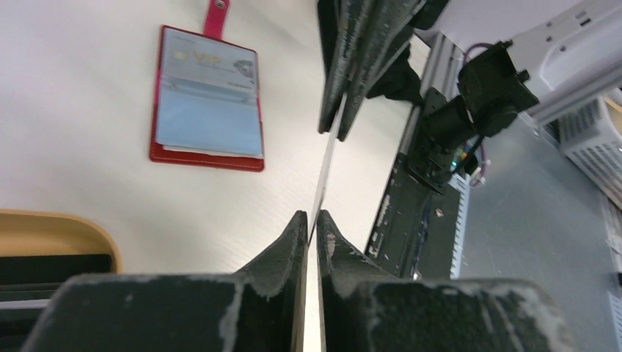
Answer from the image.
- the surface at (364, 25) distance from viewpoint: 11 cm
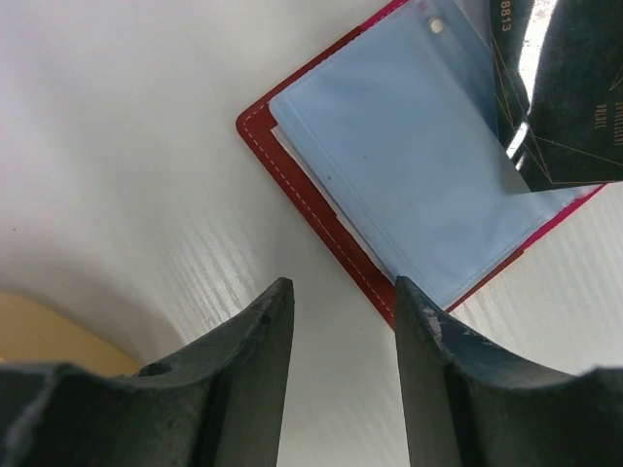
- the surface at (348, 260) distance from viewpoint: 16 cm
